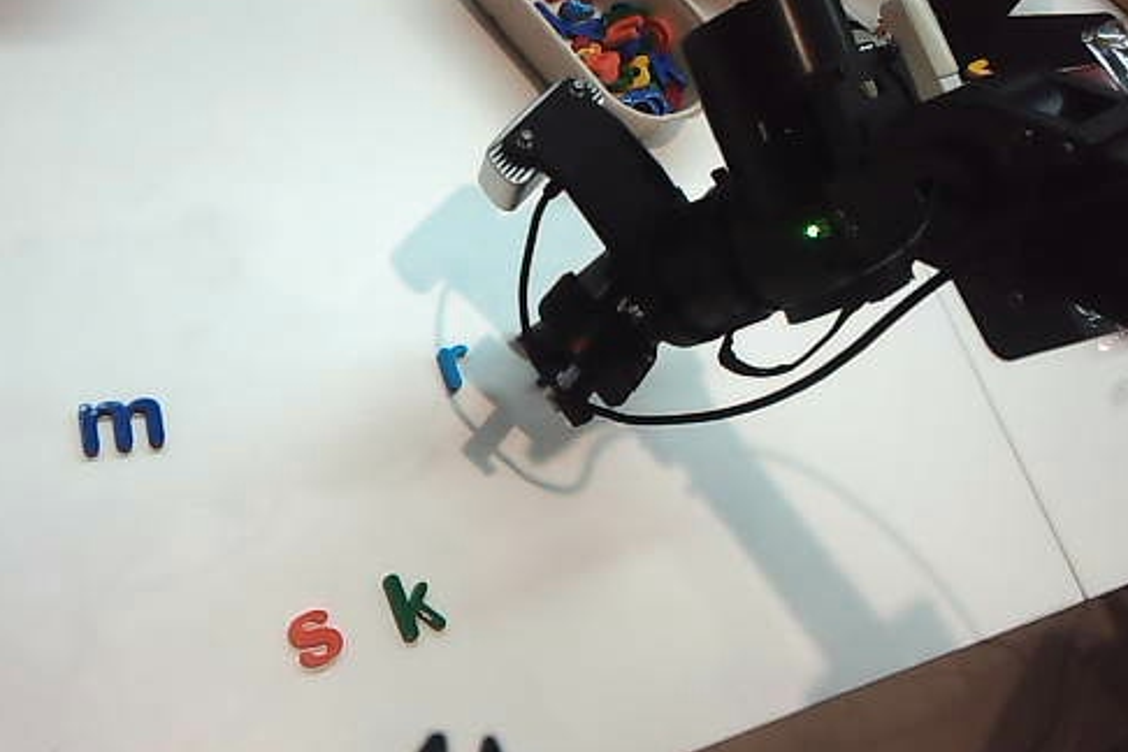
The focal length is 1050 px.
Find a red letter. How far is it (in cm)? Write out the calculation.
Pixel: (314, 639)
Edge pixels: (302, 612), (327, 662)
Size in pixels = sqrt((327 - 302)^2 + (662 - 612)^2) = 56 px
True size: about 2.4 cm
Depth = focal length * true size / size in pixels = 1050 * 2.4 / 56 = 45.0 cm
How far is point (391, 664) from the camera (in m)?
0.47
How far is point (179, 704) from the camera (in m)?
0.43
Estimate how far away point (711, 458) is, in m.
0.59
